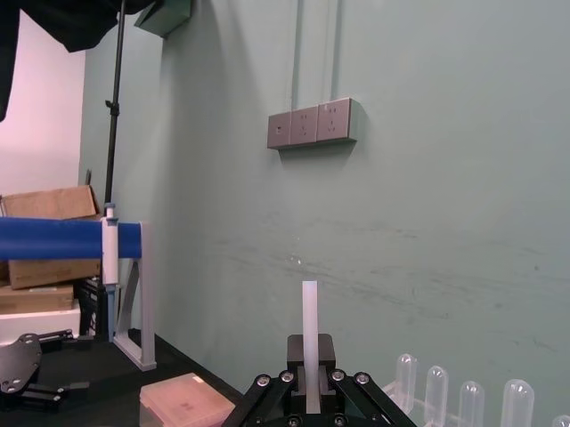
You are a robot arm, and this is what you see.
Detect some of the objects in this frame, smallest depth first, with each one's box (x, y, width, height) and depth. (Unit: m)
- clear test tube: [501, 379, 33, 48]; 0.192 m
- white test tube rack: [383, 354, 187, 73]; 0.192 m
- clear test tube: [459, 381, 25, 46]; 0.211 m
- clear test tube: [424, 366, 25, 61]; 0.231 m
- clear test tube: [395, 353, 23, 62]; 0.248 m
- clear plastic box: [139, 374, 95, 53]; 0.470 m
- blue roll: [0, 217, 142, 44]; 0.552 m
- black cloth: [0, 336, 242, 91]; 0.558 m
- white roll holder stand: [102, 204, 54, 167]; 0.684 m
- wall power socket: [267, 98, 94, 51]; 0.783 m
- black tripod pole: [104, 0, 22, 203]; 1.106 m
- cardboard box: [0, 285, 73, 29]; 1.618 m
- cardboard box: [0, 186, 101, 103]; 1.683 m
- cardboard box: [0, 261, 9, 25]; 1.831 m

